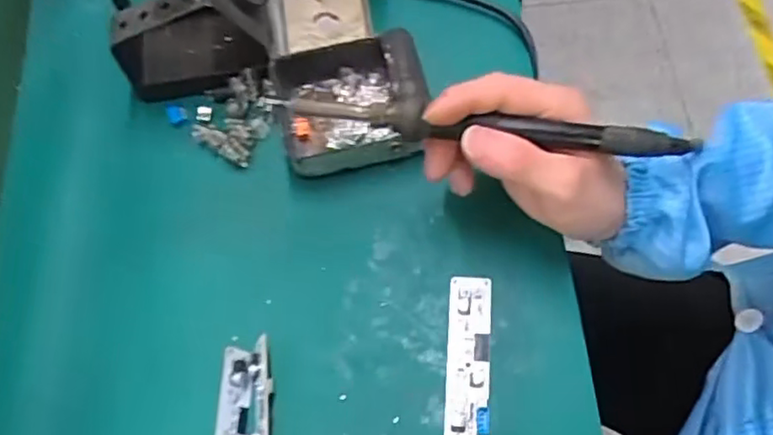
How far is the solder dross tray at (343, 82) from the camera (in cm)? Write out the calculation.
Edge pixels: (279, 120), (428, 88)
Actual size ~ 9.6 cm
Size in pixels = sqrt((428 - 279)**2 + (120 - 88)**2) = 152 px
Focal length ~ 640 px
Depth = focal length * actual size / size in pixels = 640 * 9.6 / 152 = 40.4 cm
